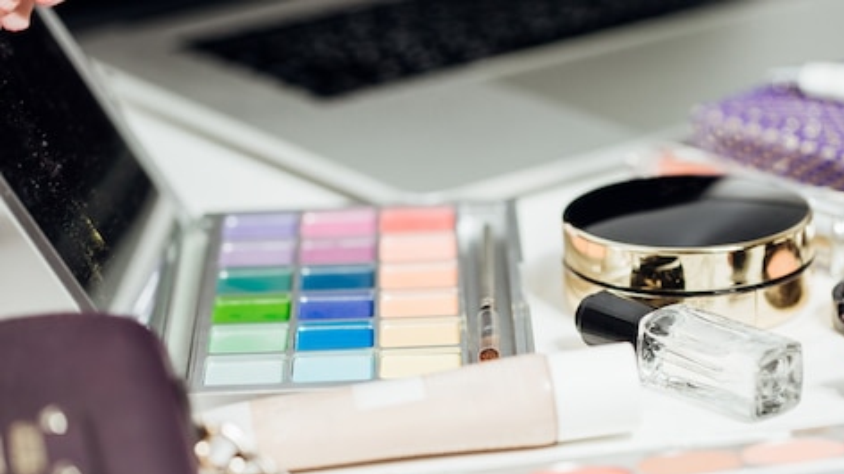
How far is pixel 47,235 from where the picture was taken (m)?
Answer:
0.618 meters
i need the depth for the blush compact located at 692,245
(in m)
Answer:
0.664 meters
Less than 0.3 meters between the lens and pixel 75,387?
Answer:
no
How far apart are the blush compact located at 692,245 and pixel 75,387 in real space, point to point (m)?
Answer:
0.221 meters
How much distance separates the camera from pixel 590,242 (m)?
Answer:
0.672 meters
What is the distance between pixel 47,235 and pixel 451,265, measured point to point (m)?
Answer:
0.135 meters
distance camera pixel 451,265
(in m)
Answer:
0.699 meters
